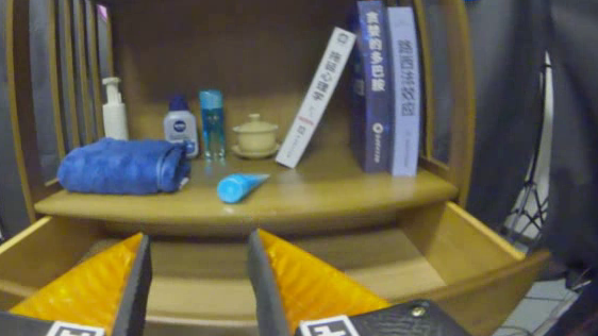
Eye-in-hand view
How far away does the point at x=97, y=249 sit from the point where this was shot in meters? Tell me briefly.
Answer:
Estimated at 0.447 metres.
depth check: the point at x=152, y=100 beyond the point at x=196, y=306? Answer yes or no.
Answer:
yes
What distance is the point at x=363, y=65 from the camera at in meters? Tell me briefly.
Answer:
Looks like 0.473 metres.
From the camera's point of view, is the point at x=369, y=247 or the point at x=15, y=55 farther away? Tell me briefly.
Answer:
The point at x=369, y=247 lies farther out.
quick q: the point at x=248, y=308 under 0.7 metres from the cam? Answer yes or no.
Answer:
yes
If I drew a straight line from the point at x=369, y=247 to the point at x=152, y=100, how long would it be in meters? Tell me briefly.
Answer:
Straight line: 0.524 metres.
